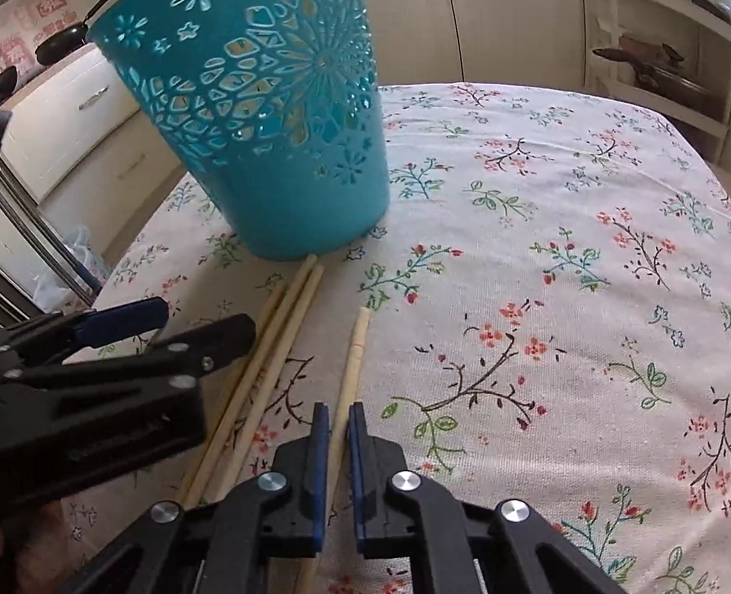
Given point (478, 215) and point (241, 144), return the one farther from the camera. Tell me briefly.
point (478, 215)
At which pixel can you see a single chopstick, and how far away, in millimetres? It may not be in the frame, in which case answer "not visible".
(353, 358), 143 mm
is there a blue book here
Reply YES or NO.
NO
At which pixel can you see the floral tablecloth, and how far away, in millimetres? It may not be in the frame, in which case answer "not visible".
(566, 290), 142 mm
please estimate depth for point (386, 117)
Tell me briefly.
277 mm from the camera.
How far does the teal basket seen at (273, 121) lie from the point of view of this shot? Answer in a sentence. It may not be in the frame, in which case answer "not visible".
I'd say 119 mm.
